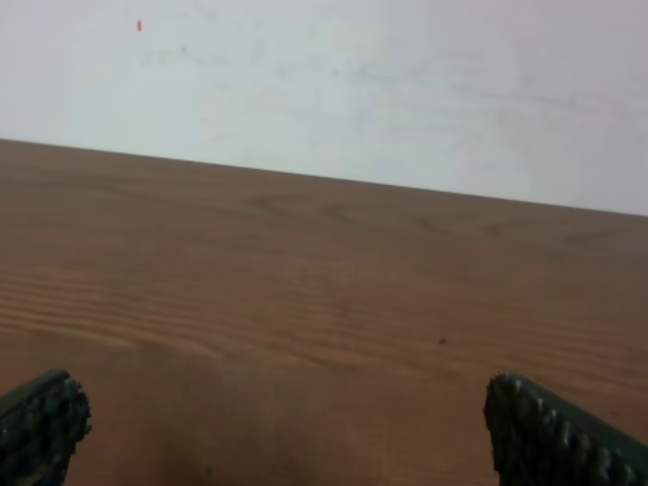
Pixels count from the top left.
[request] How far is the surface at (556, 407) from where the picture was taken? Measure in cm. Roughly is fine. Answer in JSON.
[reply] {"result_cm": 8}
[request] How far is the surface at (454, 57) from where the picture was taken? Measure in cm. Roughly is fine. Answer in JSON.
[reply] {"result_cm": 55}
[request] How far is the surface at (166, 347) from where the picture was taken? Measure in cm. Roughly is fine. Answer in JSON.
[reply] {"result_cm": 31}
[request] How far is the surface at (236, 388) from where the picture was taken? Measure in cm. Roughly is fine. Answer in JSON.
[reply] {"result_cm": 29}
[request] How far is the surface at (618, 438) from where the picture was taken? Measure in cm. Roughly is fine. Answer in JSON.
[reply] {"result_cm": 7}
[request] How far is the surface at (57, 149) from where the picture was taken? Measure in cm. Roughly is fine. Answer in JSON.
[reply] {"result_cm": 56}
[request] How much distance separates the camera from the surface at (447, 189)? Measure in cm. Roughly is fine. Answer in JSON.
[reply] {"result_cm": 64}
